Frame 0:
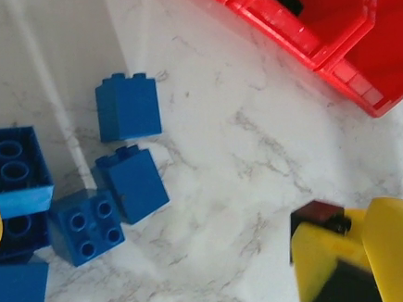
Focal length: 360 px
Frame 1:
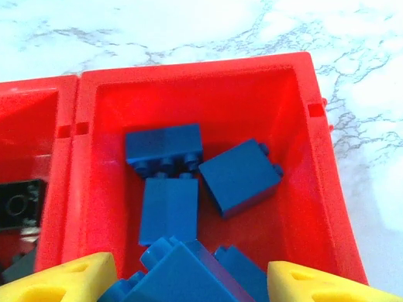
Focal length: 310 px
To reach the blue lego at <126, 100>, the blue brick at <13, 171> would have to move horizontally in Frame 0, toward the right.
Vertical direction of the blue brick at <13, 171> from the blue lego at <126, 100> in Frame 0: down
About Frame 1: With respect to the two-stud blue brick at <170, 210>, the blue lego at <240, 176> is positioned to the right in the frame.
